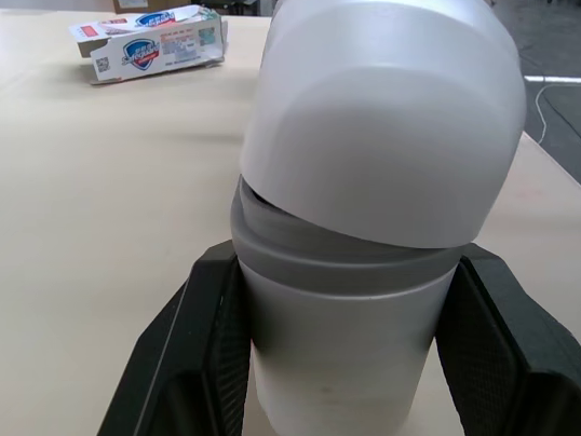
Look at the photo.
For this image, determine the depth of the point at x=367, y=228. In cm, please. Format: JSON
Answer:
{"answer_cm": 6.1}
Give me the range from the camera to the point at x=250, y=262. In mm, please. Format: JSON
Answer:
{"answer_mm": 71}
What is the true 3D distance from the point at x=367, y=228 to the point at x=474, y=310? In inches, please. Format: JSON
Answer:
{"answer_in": 1.0}
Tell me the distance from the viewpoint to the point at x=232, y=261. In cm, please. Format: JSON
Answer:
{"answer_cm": 7.8}
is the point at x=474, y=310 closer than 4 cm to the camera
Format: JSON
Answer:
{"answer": false}
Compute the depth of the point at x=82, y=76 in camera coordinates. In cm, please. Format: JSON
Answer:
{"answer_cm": 36.4}
